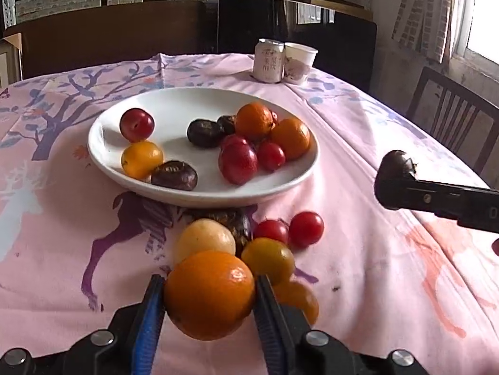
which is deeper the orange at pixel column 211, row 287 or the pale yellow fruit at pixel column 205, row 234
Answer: The farther one is the pale yellow fruit.
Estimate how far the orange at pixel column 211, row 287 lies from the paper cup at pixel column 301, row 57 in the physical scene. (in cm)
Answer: About 59.0 centimetres apart.
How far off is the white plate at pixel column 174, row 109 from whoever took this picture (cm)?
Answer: Estimated at 39.2 centimetres.
